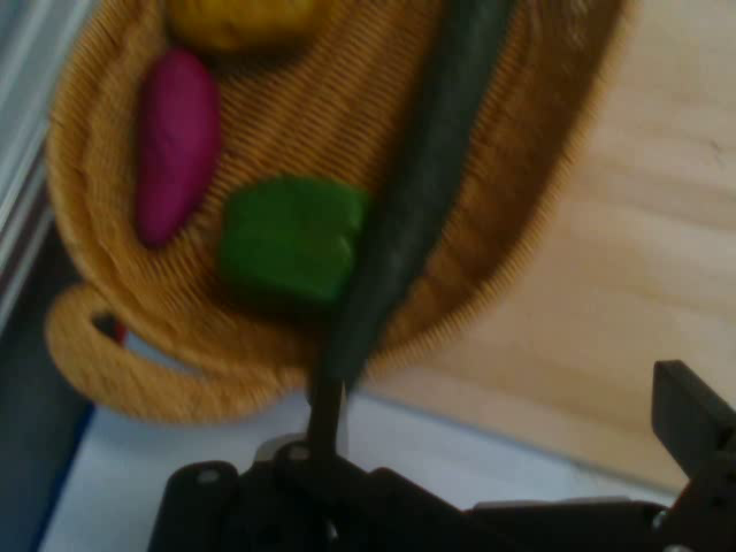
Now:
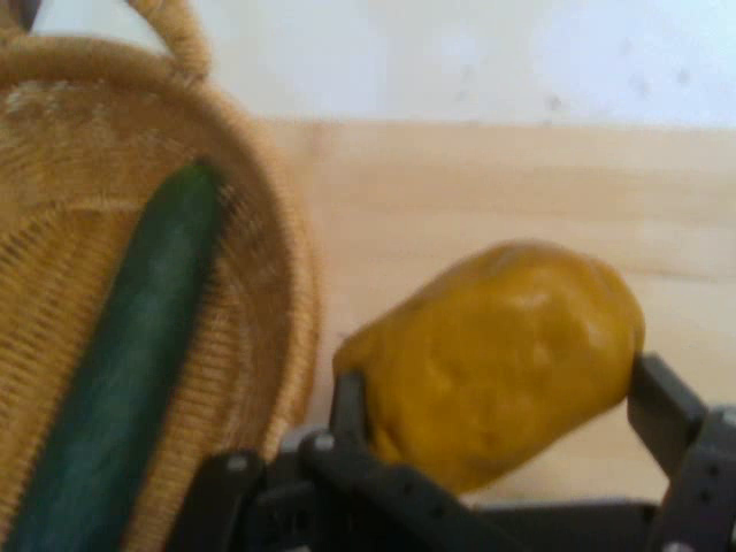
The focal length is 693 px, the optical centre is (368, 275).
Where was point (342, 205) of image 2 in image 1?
out of view
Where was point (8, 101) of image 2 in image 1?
out of view
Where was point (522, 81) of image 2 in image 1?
out of view
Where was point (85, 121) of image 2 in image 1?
out of view
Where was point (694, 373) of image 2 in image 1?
out of view
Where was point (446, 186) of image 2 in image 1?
out of view
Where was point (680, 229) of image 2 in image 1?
out of view
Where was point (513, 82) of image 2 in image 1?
out of view
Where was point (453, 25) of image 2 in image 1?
out of view
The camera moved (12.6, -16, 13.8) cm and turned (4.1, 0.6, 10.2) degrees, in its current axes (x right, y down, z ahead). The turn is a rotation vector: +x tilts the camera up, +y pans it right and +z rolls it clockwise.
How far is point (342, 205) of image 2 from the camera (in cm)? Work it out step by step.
In image 1: out of view, so can't triangulate
Depth: about 32.2 cm
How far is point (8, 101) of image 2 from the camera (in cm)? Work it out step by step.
In image 1: out of view, so can't triangulate
Depth: about 32.8 cm
